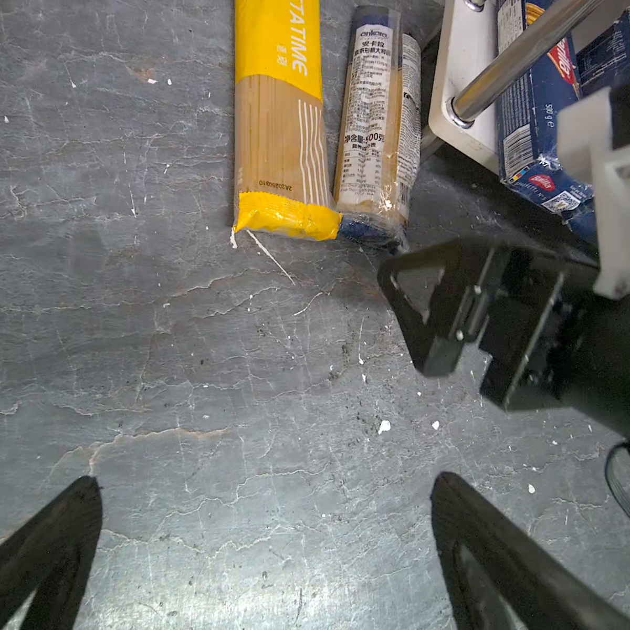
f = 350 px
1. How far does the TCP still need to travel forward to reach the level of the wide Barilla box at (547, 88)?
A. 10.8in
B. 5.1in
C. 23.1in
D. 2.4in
A
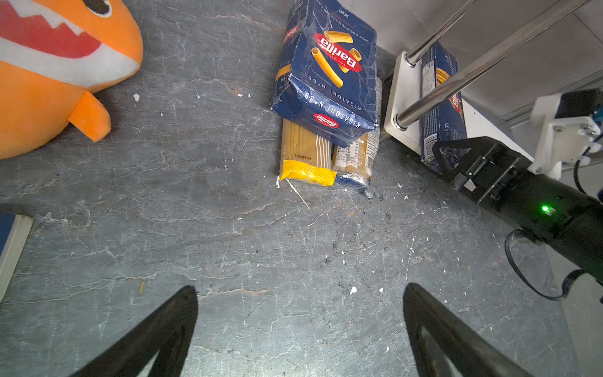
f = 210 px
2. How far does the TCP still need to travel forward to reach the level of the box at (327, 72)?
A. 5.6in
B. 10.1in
B
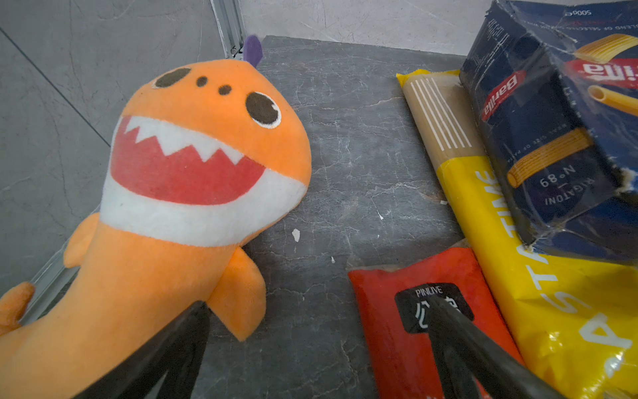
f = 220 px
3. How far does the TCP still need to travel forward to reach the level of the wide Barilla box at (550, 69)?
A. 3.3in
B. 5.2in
A
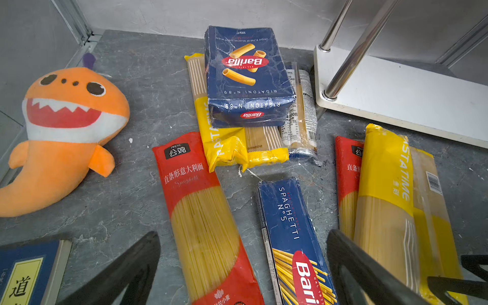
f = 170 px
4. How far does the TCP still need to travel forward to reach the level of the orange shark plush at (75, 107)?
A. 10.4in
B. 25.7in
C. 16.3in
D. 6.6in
D
